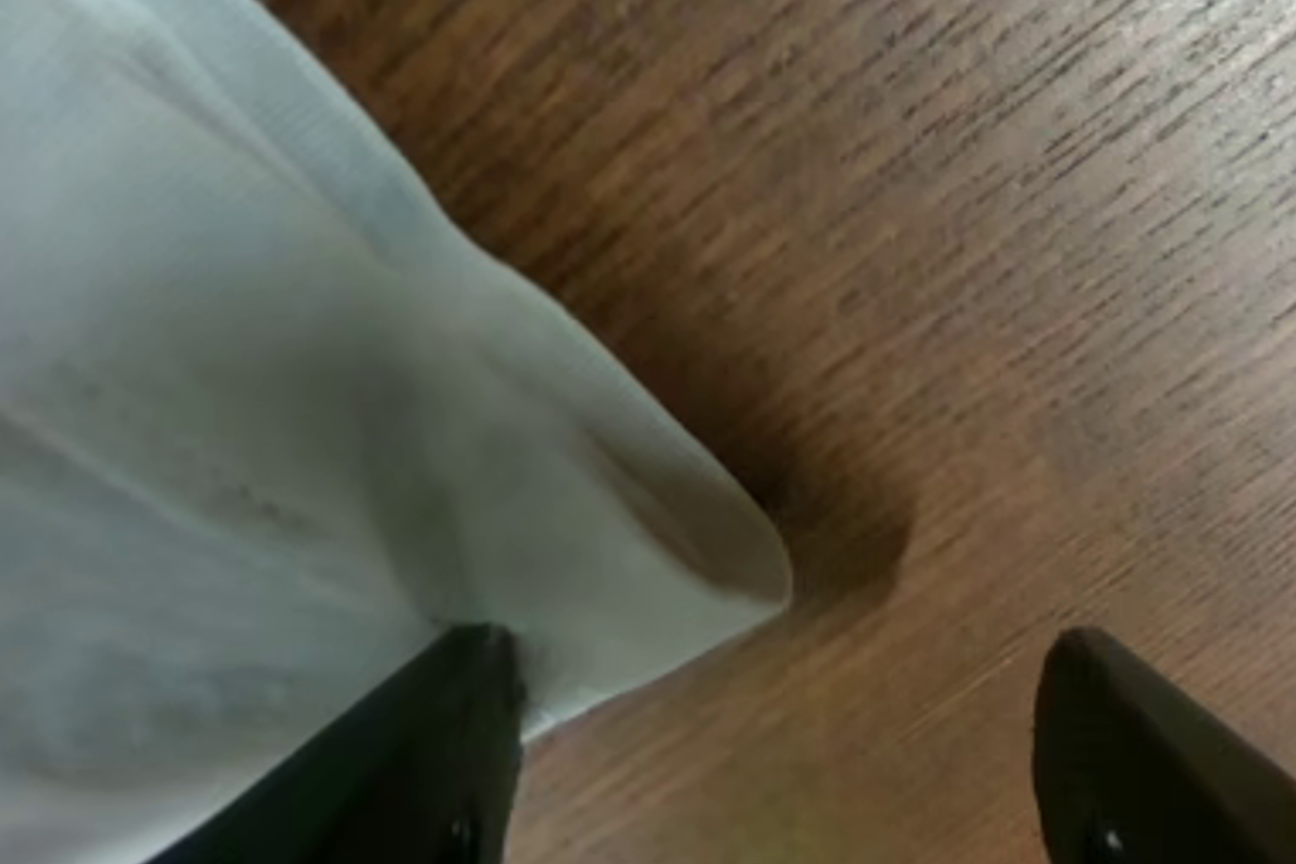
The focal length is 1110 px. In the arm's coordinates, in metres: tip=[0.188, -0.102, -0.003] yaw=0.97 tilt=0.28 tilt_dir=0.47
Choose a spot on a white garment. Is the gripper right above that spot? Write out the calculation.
White garment: at (158, 430)
Where the gripper would land: (753, 624)
Gap right in the picture ≈ -0.043 m
Gap up in the picture ≈ 0.030 m
Picture right, in the arm's axes = (cos(yaw), sin(yaw)) = (cos(0.97), sin(0.97)) = (0.565, 0.825)
Picture up, in the arm's axes = (-sin(yaw), cos(yaw)) = (-0.825, 0.565)
Move = gap right · picture right + gap up · picture up = -0.043 · (0.565, 0.825) + 0.030 · (-0.825, 0.565) = (-0.049, -0.019) m
Goal = tip + move = (0.188, -0.102) + (-0.049, -0.019) = (0.139, -0.121) m
Distance to move = √((-0.049)² + (-0.019)²) = 0.053 m
Lined up (within 0.02 m)? 0.053 ≥ 0.02, so no
